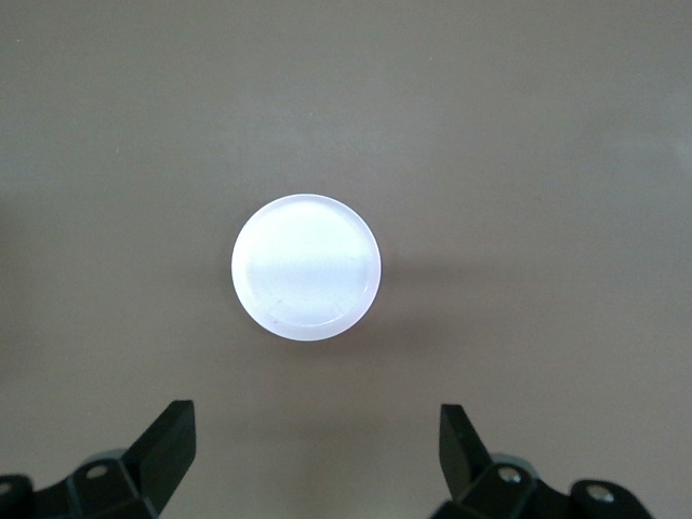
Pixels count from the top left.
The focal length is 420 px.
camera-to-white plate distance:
53.2 cm
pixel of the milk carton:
no milk carton in this image
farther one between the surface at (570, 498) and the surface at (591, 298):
the surface at (591, 298)
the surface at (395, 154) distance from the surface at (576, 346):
35.5 cm
